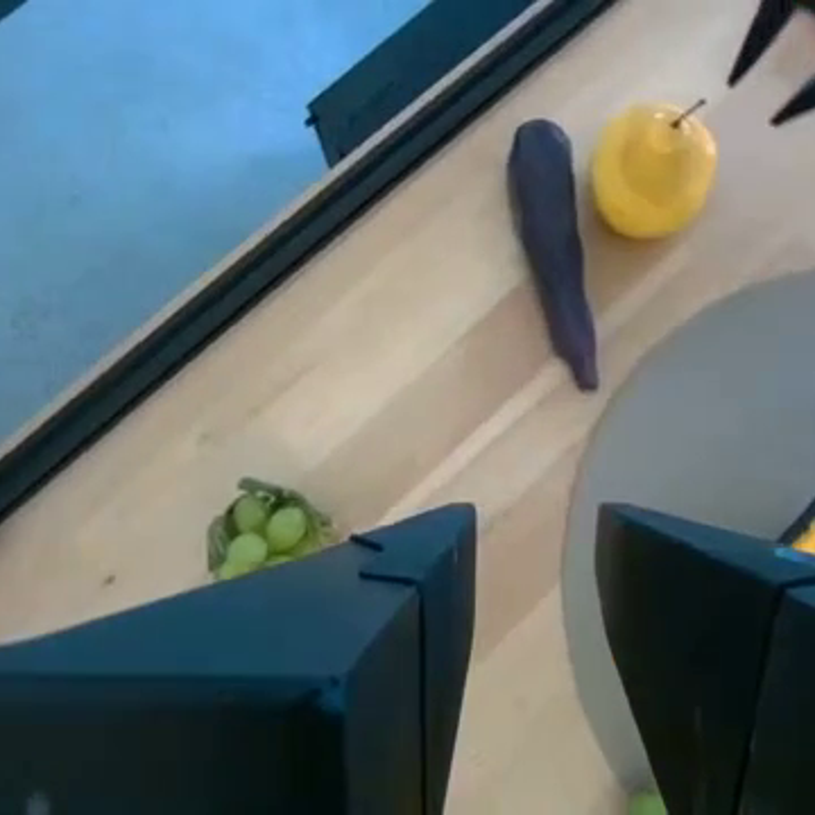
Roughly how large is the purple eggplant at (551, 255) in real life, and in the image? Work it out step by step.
Real size: about 14.5 cm
Endpoints: (533, 120), (565, 360)
Apparent size = sqrt((565 - 533)^2 + (360 - 120)^2) = 242 px
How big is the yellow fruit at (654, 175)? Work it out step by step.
Real size: about 7.2 cm
Endpoints: (654, 105), (654, 236)
Apparent size = 236 - 105 = 131 px
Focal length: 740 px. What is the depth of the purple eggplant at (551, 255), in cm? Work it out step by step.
Depth = focal length * real size / apparent size = 740 * 14.5 / 242 = 44.3 cm
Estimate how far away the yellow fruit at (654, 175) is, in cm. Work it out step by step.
Depth = focal length * real size / apparent size = 740 * 7.2 / 131 = 40.7 cm
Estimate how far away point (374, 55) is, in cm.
90.3
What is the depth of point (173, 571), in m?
0.409
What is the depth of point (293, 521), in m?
0.365
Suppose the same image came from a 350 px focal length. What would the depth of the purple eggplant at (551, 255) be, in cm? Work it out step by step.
Depth = focal length * real size / apparent size = 350 * 14.5 / 242 = 21.0 cm
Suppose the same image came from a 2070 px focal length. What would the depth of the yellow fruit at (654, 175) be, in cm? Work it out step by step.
Depth = focal length * real size / apparent size = 2070 * 7.2 / 131 = 113.8 cm
